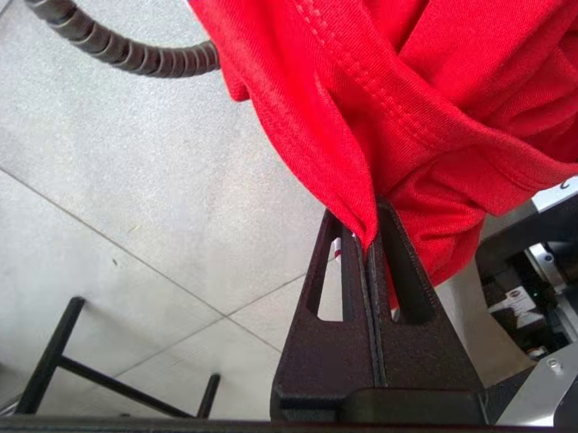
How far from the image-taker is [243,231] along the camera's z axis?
0.737 m

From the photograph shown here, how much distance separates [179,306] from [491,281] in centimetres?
63.2

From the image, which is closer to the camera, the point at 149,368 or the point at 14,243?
the point at 14,243

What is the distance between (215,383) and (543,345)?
2.658ft

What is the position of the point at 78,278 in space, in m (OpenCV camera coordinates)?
(-0.406, 0.121, 0.804)

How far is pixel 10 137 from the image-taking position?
2.013 ft

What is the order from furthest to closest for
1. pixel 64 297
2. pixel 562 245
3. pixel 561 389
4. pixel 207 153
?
1. pixel 64 297
2. pixel 207 153
3. pixel 562 245
4. pixel 561 389

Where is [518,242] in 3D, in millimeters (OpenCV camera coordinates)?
(253, 29, 414)

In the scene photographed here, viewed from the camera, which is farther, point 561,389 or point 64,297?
point 64,297

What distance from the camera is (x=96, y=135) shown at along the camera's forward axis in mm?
614

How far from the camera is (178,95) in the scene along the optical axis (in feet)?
1.895

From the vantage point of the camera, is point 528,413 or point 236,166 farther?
point 236,166

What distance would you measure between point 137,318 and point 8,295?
24.1 cm

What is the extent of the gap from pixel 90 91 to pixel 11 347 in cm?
68.3

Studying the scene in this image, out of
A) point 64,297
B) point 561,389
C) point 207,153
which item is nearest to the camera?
point 561,389

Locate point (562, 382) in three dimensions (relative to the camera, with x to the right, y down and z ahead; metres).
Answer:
(0.209, 0.127, 0.282)

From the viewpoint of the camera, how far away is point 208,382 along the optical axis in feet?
3.534

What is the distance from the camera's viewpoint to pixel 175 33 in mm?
528

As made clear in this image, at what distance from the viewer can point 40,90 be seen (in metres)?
0.572

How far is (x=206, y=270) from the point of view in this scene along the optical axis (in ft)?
2.623

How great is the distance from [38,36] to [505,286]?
0.682 m

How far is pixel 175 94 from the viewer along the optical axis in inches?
22.69

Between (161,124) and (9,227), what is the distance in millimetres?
347
